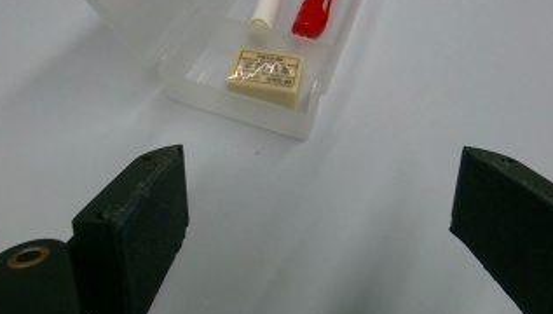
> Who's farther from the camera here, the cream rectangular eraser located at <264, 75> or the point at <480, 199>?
The cream rectangular eraser located at <264, 75>
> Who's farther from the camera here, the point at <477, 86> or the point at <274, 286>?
The point at <477, 86>
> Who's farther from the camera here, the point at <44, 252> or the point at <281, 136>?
The point at <281, 136>
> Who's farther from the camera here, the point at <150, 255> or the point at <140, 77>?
The point at <140, 77>
